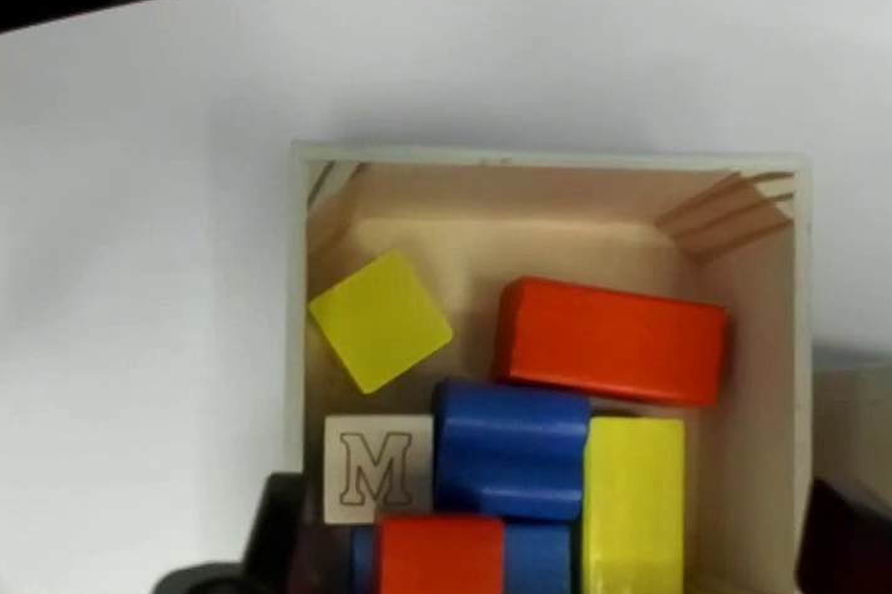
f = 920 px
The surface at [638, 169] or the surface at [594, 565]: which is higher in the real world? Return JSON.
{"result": "surface at [638, 169]"}

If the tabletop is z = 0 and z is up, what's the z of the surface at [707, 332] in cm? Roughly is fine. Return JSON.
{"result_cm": 3}

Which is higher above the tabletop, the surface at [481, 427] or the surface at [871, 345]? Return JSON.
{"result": "surface at [481, 427]"}

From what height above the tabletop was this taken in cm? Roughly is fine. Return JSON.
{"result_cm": 29}

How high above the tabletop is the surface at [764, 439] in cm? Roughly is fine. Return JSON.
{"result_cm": 5}

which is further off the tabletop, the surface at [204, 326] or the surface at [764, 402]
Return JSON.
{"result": "surface at [764, 402]"}

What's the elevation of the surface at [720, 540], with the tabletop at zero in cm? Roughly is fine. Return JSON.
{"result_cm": 3}

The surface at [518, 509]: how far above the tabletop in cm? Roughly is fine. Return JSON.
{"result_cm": 3}

